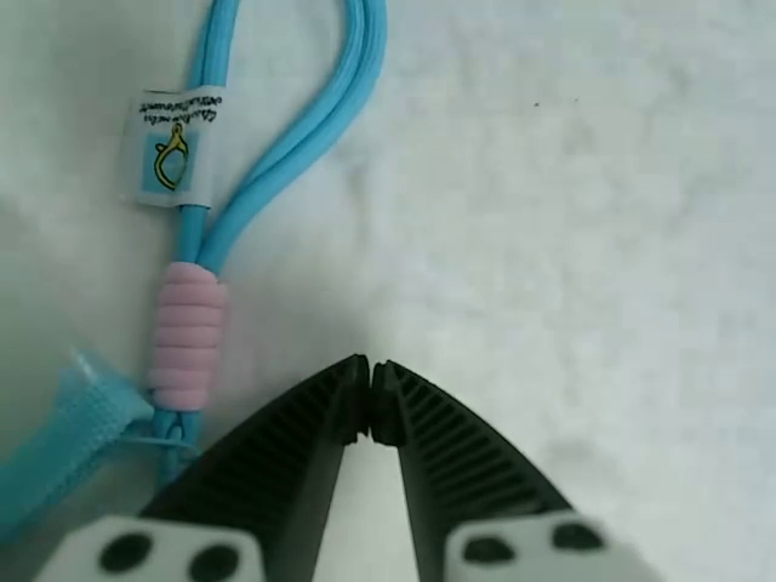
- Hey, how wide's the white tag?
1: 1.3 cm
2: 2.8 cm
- 2
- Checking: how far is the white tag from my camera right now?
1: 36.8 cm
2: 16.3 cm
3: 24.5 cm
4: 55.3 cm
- 2
